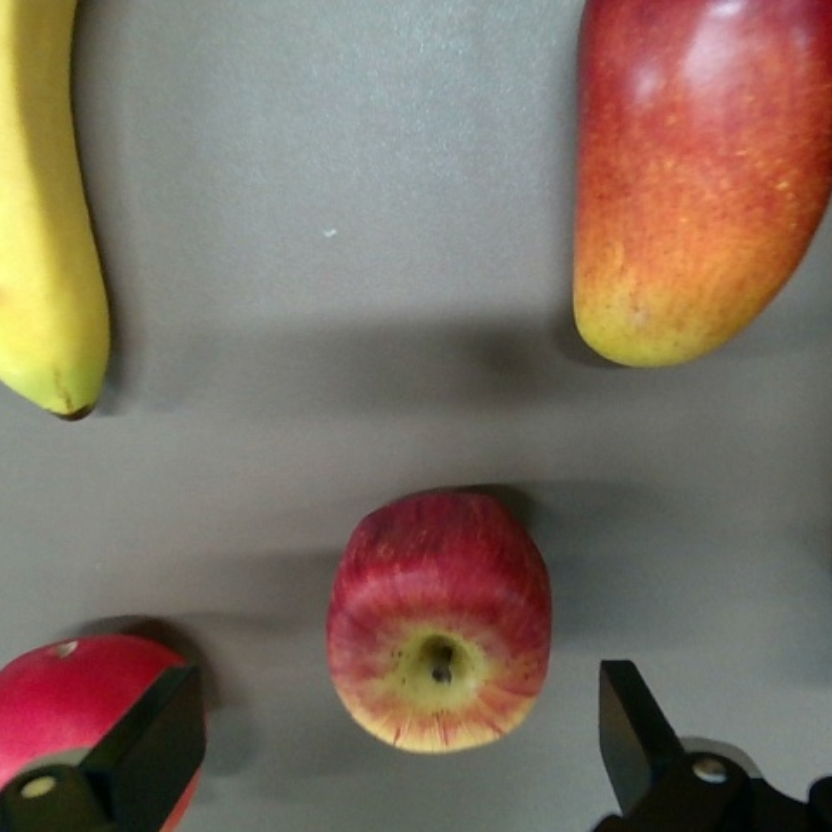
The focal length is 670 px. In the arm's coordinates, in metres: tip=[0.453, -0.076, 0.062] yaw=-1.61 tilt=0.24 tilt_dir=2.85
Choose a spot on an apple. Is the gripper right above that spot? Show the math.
Apple: at (437, 619)
Going straight down, the gripper lands at: (411, 642)
Gap right in the picture ≈ 0.007 m
Gap up in the picture ≈ 0.008 m
Picture right, in the arm's axes = (cos(yaw), sin(yaw)) = (cos(-1.61), sin(-1.61)) = (-0.039, -0.999)
Picture up, in the arm's axes = (-sin(yaw), cos(yaw)) = (0.999, -0.039)
Move = gap right × picture right + gap up × picture up = 0.007 × (-0.039, -0.999) + 0.008 × (0.999, -0.039) = (0.008, -0.007) m
Goal = tip + move = (0.453, -0.076) + (0.008, -0.007) = (0.461, -0.083) m
Length of the move = √(0.008² + (-0.007)²) = 0.011 m
Lined up (within 0.02 m)? 0.011 < 0.02, so yes
